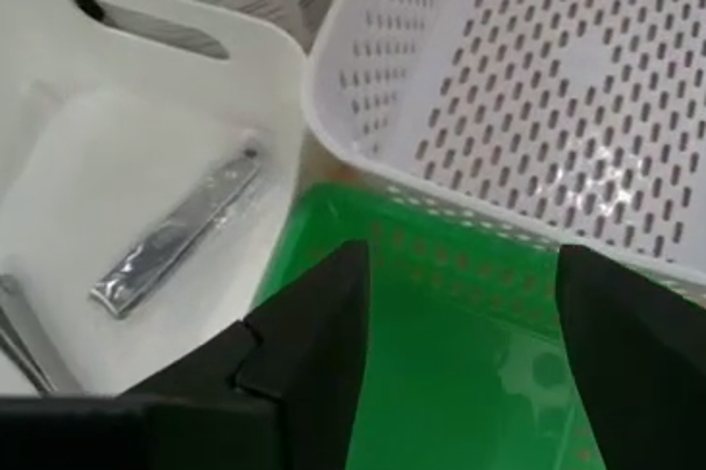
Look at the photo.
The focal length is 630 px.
(1) Should the hand be moved left or right to match up with the plain white bin near (x=8, y=130)?
Solution: left
(2) What's the forward offset of the plain white bin near (x=8, y=130) from the fingertips along the tool axis?
Solution: 136 mm
